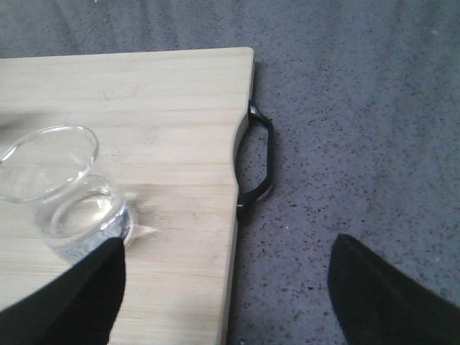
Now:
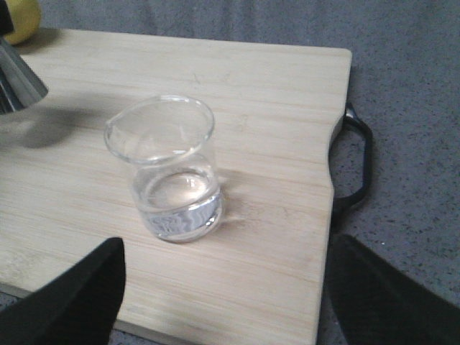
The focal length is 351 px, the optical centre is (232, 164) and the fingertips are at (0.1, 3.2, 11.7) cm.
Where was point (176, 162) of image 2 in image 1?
[72, 188]
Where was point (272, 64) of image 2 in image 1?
[180, 71]
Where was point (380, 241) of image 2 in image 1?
[284, 225]
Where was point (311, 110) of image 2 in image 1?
[217, 112]
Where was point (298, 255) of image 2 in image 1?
[206, 255]
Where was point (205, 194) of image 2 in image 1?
[109, 213]
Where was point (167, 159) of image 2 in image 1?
[59, 189]
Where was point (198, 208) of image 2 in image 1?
[106, 227]
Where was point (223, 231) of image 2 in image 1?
[136, 245]
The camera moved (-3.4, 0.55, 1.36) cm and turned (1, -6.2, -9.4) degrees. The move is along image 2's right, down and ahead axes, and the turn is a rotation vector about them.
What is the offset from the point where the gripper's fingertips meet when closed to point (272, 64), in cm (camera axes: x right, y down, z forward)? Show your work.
Same point in image 1: (180, 71)
Lens distortion: small
With the camera's turn undone = (180, 71) rotated by (-1, 6.2, 9.4) degrees = (233, 74)
Shift in x = 233 - 272 = -39 px
Pixels from centre = 233 - 232 = 1 px
Depth = (focal length · move right - pixels from centre · move ahead) / shift = (351 · (-3.4) - 1 · 1.36) / (-39) = (-1193.4 - 1.36) / (-39) = -1194.76 / (-39) = 30.6 cm
Right of the camera = (x - centre x) · depth / focal length = (272 - 232) · 30.6 / 351 = 3.5 cm
Down from the camera = (y - centre y) · depth / focal length = (64 - 164) · 30.6 / 351 = -8.7 cm
Offset = (right, down, depth) - fingertips = (3.5, -8.7, 30.6) - (0.1, 3.2, 11.7) = (3.4, -11.9, 18.9) cm
Between the fingers? no
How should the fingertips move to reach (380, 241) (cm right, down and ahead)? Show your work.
Same point in image 1: (284, 225)
Lens distortion: small
With the camera's turn undone = (284, 225) rotated by (-1, 6.2, 9.4) degrees = (312, 244)
Shift in x = 312 - 380 = -68 px
Pixels from centre = 312 - 232 = 80 px
Depth = (focal length · move right - pixels from centre · move ahead) / shift = (351 · (-3.4) - 80 · 1.36) / (-68) = (-1193.4 - 108.8) / (-68) = -1302.2 / (-68) = 19.2 cm
Right of the camera = (x - centre x) · depth / focal length = (380 - 232) · 19.2 / 351 = 8.1 cm
Down from the camera = (y - centre y) · depth / focal length = (241 - 164) · 19.2 / 351 = 4.2 cm
Offset = (right, down, depth) - fingertips = (8.1, 4.2, 19.2) - (0.1, 3.2, 11.7) = (8.0, 1.0, 7.5) cm
Between the fingers? no
